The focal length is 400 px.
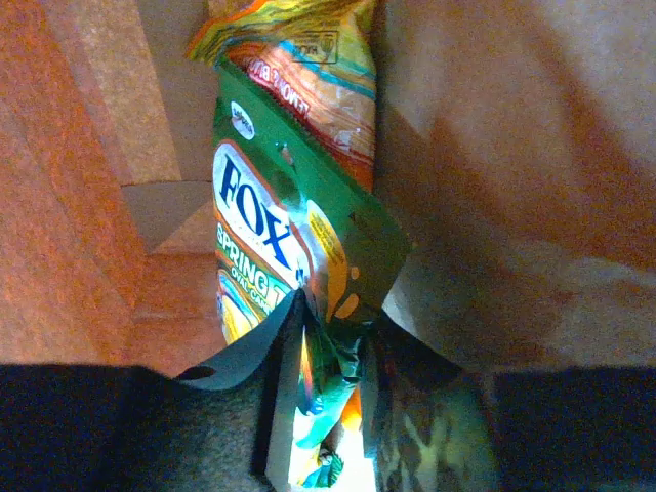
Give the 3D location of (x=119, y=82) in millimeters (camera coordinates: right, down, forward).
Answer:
(-102, -81, 191)

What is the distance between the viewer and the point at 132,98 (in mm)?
198

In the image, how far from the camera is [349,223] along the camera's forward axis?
109 mm

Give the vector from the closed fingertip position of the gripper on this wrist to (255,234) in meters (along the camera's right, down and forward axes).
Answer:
(-0.028, -0.025, 0.003)

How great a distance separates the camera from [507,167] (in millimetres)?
81

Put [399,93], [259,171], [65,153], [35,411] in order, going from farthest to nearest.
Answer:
[65,153] → [259,171] → [399,93] → [35,411]

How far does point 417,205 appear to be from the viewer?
0.119 m

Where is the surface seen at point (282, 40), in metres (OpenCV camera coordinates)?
(-0.015, -0.066, 0.125)

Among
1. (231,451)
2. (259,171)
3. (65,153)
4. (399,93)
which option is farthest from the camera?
(65,153)

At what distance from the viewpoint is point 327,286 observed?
0.119 meters

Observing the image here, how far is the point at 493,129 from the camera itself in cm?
8.3

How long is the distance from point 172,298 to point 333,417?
15.3 cm

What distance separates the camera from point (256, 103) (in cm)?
12.7

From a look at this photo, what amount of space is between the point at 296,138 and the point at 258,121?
2.1 cm

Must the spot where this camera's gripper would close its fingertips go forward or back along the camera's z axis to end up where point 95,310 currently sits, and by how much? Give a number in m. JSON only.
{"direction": "forward", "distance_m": 0.051}

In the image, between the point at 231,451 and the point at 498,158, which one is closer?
the point at 231,451

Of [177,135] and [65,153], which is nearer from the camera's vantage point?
[65,153]

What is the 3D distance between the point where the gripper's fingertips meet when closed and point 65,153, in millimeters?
136

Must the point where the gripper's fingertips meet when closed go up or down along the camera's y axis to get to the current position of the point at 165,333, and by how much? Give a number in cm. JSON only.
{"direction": "down", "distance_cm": 3.1}

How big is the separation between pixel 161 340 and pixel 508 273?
0.208m

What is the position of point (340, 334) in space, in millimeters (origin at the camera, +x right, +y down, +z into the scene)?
(3, 25, 119)

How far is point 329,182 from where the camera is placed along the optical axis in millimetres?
110

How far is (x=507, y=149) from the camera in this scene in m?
0.080

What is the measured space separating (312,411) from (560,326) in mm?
91

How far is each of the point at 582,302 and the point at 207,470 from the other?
0.067 m

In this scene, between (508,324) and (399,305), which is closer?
(508,324)

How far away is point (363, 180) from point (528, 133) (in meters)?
0.057
